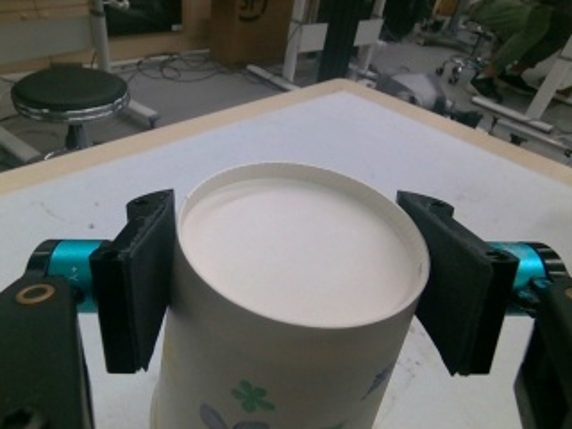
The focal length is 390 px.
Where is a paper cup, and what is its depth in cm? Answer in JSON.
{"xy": [301, 263], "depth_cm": 8.6}
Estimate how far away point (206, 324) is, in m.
0.078
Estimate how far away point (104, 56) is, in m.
1.814
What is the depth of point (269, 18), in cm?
253.6
